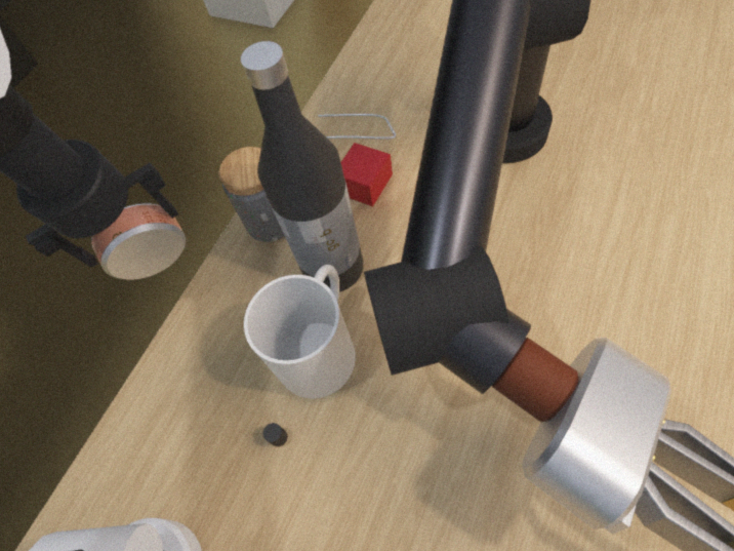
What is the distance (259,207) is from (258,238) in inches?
2.63

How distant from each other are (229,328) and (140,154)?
1.487m

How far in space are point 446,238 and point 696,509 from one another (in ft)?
0.821

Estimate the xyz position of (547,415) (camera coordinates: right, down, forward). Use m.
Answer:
(0.132, 0.102, 0.371)

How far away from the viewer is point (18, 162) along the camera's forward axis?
13.99 inches

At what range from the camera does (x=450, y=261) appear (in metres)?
0.385

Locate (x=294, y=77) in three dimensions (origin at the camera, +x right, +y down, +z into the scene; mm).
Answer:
(-276, -754, 1942)

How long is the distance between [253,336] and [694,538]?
37.3cm

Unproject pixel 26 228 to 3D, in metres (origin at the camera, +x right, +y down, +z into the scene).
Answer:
(-1.160, -0.160, 1.726)

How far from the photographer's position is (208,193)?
171.1 cm

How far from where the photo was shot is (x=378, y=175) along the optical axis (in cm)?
63.6

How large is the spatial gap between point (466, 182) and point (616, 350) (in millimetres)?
173

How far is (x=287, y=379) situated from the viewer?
49.2 centimetres

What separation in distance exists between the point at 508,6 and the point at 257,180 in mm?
298

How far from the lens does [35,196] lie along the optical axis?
0.400 m

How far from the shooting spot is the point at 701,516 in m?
0.343

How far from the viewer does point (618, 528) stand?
1.088 ft

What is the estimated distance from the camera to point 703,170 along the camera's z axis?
0.630 meters
